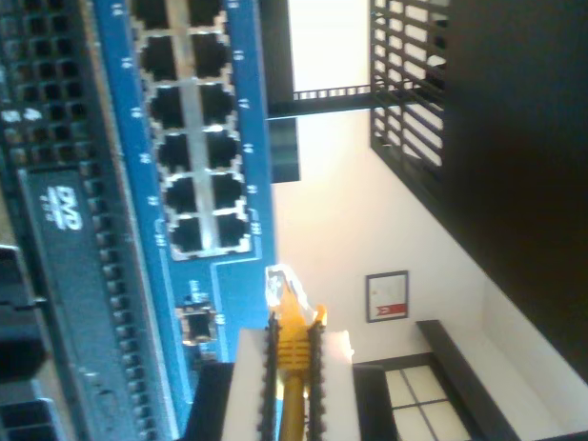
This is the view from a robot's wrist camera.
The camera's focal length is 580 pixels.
(1) Taking the point at (360, 18) as the reference, how far behind it is the point at (494, 392) in depth (feet)? Say it as you would aloud.
Solution: Five feet
(2) What's the spatial distance between the point at (494, 392) and the point at (360, 18) (feet)? Say it as you would aloud.
Solution: Nine feet
(3) At what distance from the camera does the point at (336, 237) appear (feet)? Say it as you would aloud.
Solution: Fourteen feet
(4) What's the distance from my viewpoint to the point at (359, 120) (feet)? Say it as you would aloud.
Solution: Thirteen feet
(5) What depth does the camera see the point at (511, 384) at (feet)? Say it as you would aloud.
Solution: Fourteen feet
(6) What distance separates the point at (359, 120) from the point at (336, 237) (feet)? Say it as you would aloud.
Solution: Three feet
